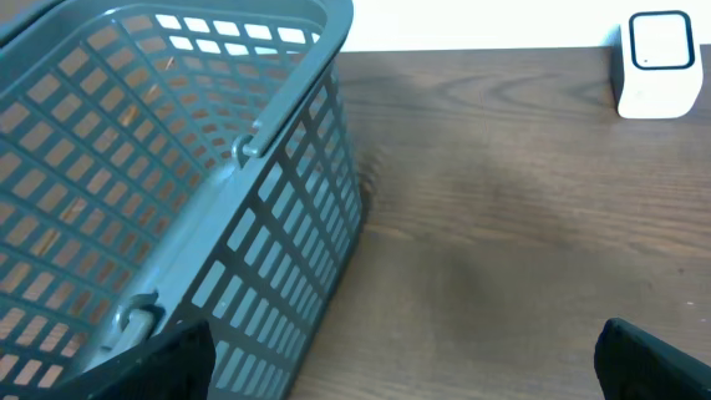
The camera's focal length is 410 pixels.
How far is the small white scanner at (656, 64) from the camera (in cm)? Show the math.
True size ≈ 13.3 cm
Endpoints: (654, 11), (658, 117)
Size in pixels = √((658 − 654)² + (117 − 11)²) = 106 px
Depth = focal length × true size / size in pixels = 410 × 13.3 / 106 = 51.4 cm
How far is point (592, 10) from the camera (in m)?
0.57
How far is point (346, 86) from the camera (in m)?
0.65
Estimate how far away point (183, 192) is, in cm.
52.5
